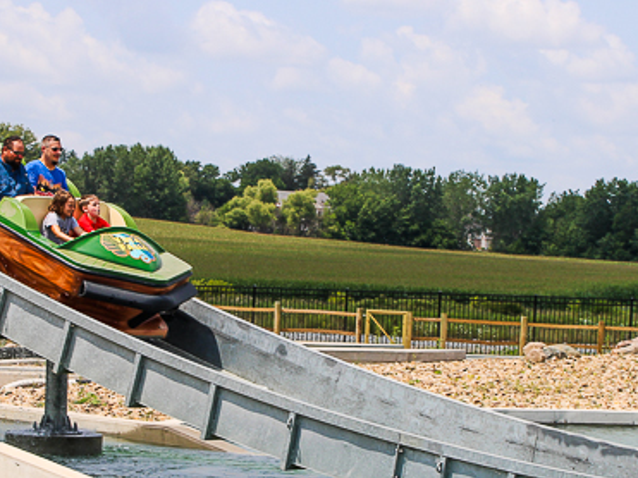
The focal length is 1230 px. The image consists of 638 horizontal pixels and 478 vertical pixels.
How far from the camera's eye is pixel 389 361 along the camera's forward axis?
2885cm

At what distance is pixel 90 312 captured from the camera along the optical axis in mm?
12911

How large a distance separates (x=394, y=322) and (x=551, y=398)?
19.1 meters

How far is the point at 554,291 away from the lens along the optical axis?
7380cm

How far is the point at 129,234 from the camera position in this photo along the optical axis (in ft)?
42.5

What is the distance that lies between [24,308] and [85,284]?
655 mm

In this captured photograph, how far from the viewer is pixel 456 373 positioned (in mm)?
26729

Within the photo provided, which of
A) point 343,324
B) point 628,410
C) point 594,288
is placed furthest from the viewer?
point 594,288

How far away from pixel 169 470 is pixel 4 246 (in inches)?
143

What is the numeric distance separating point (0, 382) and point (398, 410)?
450 inches

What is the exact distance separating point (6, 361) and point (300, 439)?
14903 millimetres

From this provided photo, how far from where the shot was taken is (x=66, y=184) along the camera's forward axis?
15.0m

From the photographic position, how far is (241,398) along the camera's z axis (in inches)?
459

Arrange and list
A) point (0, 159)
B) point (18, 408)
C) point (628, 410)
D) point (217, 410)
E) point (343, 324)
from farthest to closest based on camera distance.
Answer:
point (343, 324) > point (628, 410) > point (18, 408) > point (0, 159) > point (217, 410)

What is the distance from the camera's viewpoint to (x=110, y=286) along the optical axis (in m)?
12.5

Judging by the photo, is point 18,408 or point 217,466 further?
point 18,408

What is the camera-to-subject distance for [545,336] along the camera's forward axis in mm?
39799

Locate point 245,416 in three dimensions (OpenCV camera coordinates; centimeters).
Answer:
(-70, 169, 1163)

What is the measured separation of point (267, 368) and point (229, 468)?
6.18 feet

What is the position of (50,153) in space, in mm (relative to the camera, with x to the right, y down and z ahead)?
(-3162, -1005, 14319)

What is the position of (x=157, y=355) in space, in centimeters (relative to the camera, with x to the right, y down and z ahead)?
(-156, 112, 1180)

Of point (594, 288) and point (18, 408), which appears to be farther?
point (594, 288)

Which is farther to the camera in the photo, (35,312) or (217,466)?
(217,466)
